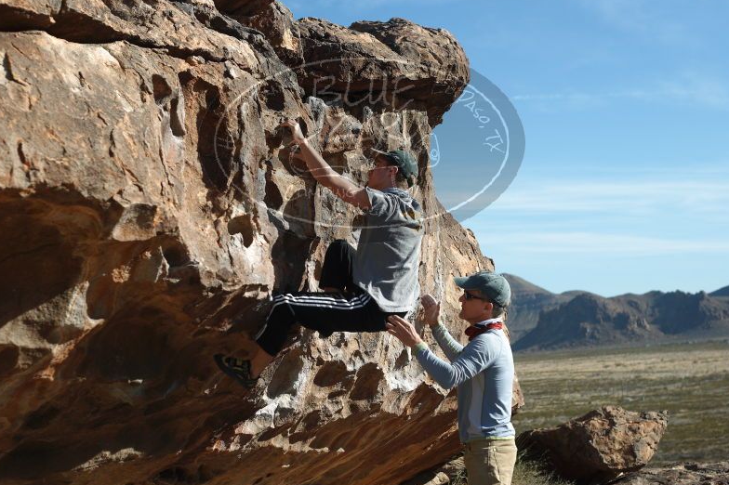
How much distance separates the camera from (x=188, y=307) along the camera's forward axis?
5619 mm

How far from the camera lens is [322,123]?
7.43 metres

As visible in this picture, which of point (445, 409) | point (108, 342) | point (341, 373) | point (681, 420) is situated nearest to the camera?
point (108, 342)

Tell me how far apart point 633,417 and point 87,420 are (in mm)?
8326

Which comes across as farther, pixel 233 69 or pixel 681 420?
pixel 681 420

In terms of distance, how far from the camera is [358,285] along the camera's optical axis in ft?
19.7

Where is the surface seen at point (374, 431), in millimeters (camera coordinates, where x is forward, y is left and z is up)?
(8401, -92, -1785)

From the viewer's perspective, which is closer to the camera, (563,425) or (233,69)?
(233,69)

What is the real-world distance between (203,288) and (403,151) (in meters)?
1.72

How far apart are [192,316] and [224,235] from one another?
562 millimetres

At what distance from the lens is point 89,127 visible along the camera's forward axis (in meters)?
4.69

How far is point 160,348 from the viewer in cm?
600

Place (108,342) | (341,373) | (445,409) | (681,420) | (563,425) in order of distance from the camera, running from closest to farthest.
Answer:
(108,342), (341,373), (445,409), (563,425), (681,420)

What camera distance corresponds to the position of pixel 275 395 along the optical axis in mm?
6910

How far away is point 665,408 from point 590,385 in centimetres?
1754

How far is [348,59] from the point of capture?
8.16 meters

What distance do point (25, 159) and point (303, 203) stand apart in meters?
2.72

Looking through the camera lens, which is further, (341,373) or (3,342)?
(341,373)

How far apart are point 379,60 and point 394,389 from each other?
3.06 m

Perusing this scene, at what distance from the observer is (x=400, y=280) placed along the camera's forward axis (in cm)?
595

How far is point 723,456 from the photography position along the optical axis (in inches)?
825

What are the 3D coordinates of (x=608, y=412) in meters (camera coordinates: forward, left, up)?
(12.09, -3.31, -2.30)

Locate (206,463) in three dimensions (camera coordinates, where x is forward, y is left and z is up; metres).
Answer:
(6.97, 1.23, -1.73)
